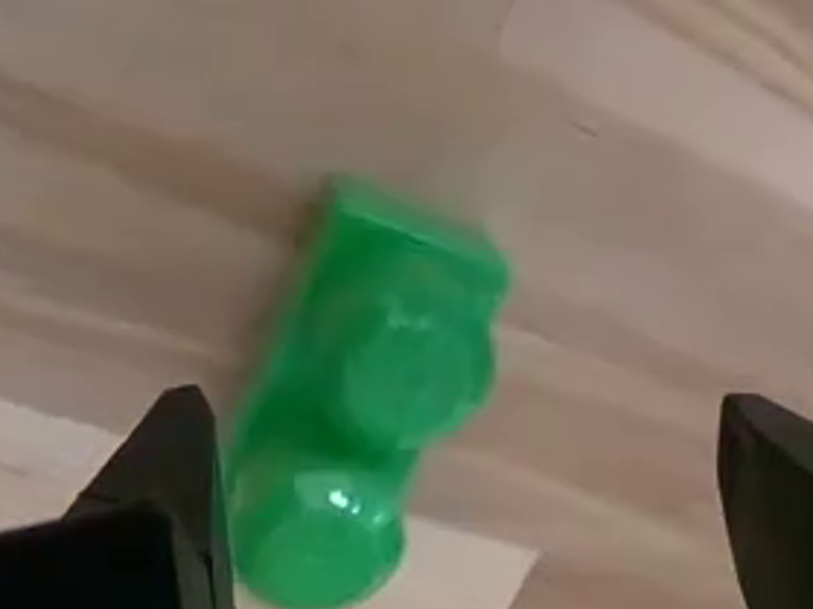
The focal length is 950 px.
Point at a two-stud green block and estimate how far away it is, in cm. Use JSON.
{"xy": [356, 397], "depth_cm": 13.5}
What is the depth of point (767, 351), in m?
0.194
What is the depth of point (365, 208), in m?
0.157
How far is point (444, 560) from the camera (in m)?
0.194
